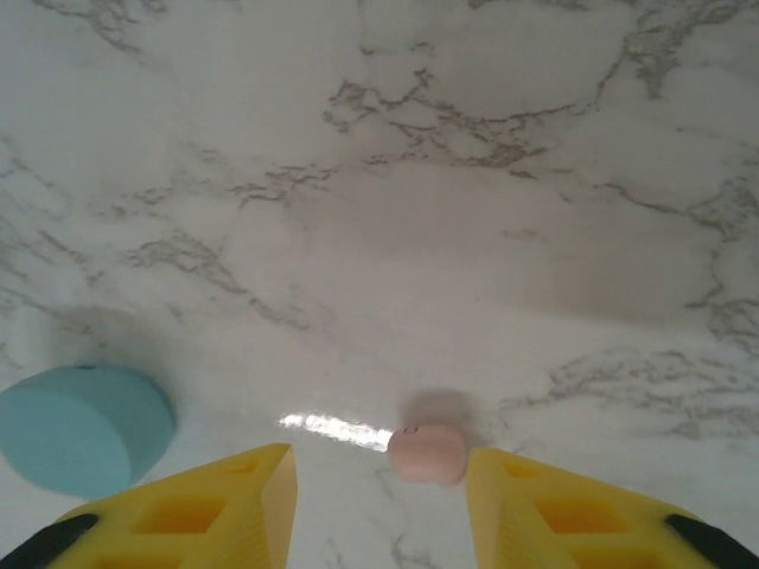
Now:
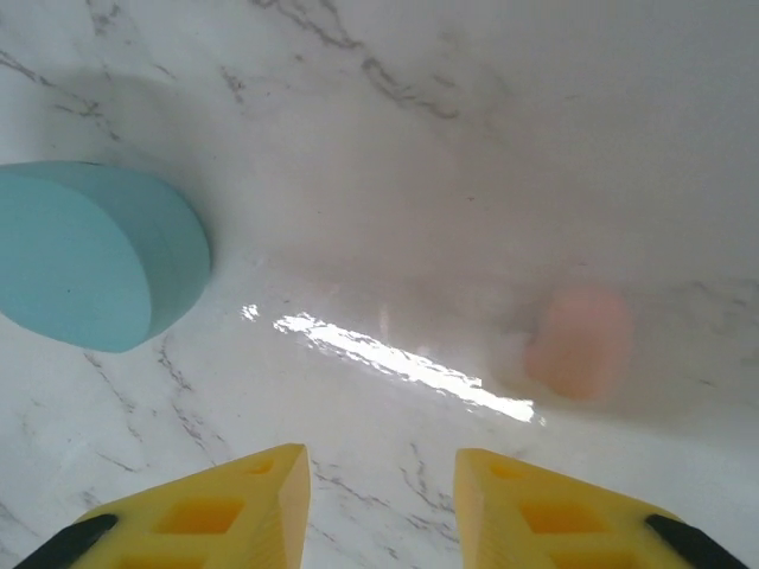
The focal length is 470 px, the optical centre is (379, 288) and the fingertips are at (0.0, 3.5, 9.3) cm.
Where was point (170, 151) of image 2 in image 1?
[139, 352]
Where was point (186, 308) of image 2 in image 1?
[158, 459]
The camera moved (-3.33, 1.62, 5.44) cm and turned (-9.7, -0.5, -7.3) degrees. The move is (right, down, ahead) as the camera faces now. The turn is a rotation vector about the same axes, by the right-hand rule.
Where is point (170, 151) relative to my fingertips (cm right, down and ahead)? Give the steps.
Match in image 1: (139, 352)
Lens distortion: small
With the camera's turn undone = (139, 352) rotated by (9.7, 0.5, 7.3) degrees = (144, 242)
Disparity in y = 242 − 151 = 91 px
Pixels from centre = 242 − 288 = -46 px
Depth = (focal length × move down − pixels from centre × move ahead) ÷ disparity = (470 × 1.62 − (-46) × 5.44) ÷ 91 = (761.4 − (-250.24)) ÷ 91 = 1011.64 ÷ 91 = 11.1 cm
Right of the camera = (x − centre x) × depth ÷ focal length = (170 − 379) × 11.1 ÷ 470 = -4.9 cm
Down from the camera = (y − centre y) × depth ÷ focal length = (151 − 288) × 11.1 ÷ 470 = -3.2 cm
From the fingertips = (right, down, depth) − fingertips = (-4.9, -3.2, 11.1) − (0.0, 3.5, 9.3) = (-4.9, -6.7, 1.8) cm
Between the fingers? no
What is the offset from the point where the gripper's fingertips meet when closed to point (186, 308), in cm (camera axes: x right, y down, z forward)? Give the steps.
Match in image 1: (158, 459)
Lens distortion: small
With the camera's turn undone = (158, 459) rotated by (9.7, 0.5, 7.3) degrees = (158, 346)
Disparity in y = 346 − 308 = 38 px
Pixels from centre = 346 − 288 = 58 px
Depth = (focal length × move down − pixels from centre × move ahead) ÷ disparity = (470 × 1.62 − 58 × 5.44) ÷ 38 = (761.4 − 315.52) ÷ 38 = 445.88 ÷ 38 = 11.7 cm
Right of the camera = (x − centre x) × depth ÷ focal length = (186 − 379) × 11.7 ÷ 470 = -4.8 cm
Down from the camera = (y − centre y) × depth ÷ focal length = (308 − 288) × 11.7 ÷ 470 = 0.5 cm
From the fingertips = (right, down, depth) − fingertips = (-4.8, 0.5, 11.7) − (0.0, 3.5, 9.3) = (-4.8, -3.0, 2.4) cm
Between the fingers? no
